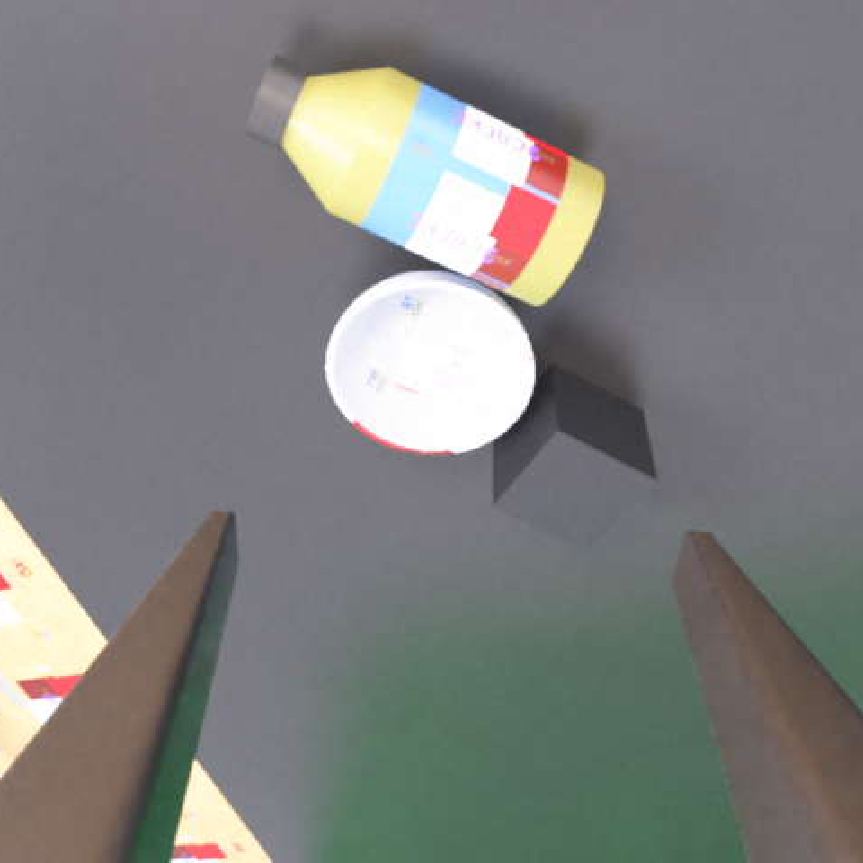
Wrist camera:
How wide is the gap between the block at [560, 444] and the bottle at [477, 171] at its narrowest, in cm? approx. 5.2 centimetres
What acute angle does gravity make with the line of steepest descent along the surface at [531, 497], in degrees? approx. 90°
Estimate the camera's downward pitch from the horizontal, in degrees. approx. 52°
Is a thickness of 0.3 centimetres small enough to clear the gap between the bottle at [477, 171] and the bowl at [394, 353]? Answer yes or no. yes
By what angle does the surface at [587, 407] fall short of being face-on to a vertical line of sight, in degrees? approx. 90°
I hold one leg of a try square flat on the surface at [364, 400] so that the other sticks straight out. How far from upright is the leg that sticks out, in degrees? approx. 70°
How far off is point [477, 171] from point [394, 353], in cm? approx. 11.6 centimetres
